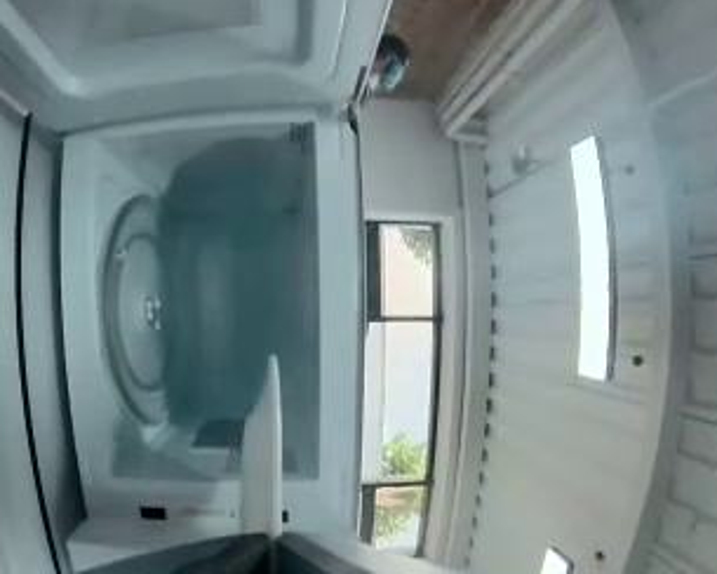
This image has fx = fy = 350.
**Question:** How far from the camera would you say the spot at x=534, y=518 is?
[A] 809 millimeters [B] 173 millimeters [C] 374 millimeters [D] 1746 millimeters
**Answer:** D

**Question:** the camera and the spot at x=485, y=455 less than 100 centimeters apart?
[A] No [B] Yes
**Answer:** A

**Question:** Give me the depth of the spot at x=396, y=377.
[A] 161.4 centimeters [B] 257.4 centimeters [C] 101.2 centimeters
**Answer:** B

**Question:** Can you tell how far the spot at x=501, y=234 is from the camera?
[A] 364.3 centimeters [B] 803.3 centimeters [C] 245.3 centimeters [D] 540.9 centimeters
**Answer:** C

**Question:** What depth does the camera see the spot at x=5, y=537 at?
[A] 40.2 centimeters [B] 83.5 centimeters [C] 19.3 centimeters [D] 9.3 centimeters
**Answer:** D

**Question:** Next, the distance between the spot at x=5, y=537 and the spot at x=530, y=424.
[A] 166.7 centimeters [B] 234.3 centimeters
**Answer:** B

